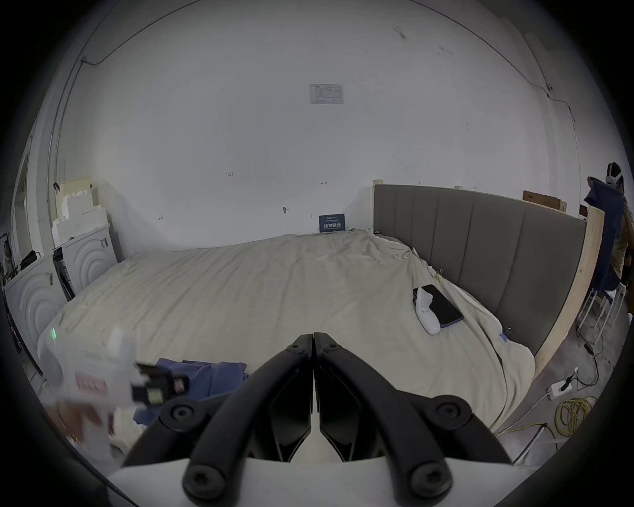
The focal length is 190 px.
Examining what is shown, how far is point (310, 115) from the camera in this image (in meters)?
0.989

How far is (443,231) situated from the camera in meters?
0.518

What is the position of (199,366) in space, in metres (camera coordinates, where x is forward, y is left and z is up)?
(0.294, 0.245, -0.234)

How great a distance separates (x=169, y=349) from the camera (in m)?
0.333

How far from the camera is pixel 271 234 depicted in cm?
123.1

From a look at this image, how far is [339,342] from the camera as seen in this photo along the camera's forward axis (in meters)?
0.378

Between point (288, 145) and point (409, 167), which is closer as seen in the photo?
point (288, 145)

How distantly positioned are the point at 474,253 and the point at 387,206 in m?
0.596

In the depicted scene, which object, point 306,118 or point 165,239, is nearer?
point 306,118

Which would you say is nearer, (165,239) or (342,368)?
(342,368)

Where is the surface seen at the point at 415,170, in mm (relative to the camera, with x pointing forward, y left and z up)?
(1175, -724, 611)

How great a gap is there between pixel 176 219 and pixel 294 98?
3.810ft

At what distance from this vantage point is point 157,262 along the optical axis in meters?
0.901

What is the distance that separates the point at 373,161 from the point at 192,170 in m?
1.233

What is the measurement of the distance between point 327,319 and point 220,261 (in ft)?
2.167

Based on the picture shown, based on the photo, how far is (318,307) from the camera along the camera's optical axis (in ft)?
1.616

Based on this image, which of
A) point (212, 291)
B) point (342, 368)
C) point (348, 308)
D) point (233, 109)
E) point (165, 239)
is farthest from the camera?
point (165, 239)

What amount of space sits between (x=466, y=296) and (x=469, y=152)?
1.562 meters

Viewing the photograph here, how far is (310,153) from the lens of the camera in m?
1.083

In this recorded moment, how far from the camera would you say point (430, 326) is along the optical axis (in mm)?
357

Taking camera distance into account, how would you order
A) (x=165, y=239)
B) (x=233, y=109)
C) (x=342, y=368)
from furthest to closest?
(x=165, y=239), (x=233, y=109), (x=342, y=368)

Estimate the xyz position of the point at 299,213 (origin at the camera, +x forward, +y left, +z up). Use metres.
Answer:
(1.209, 0.117, 0.265)
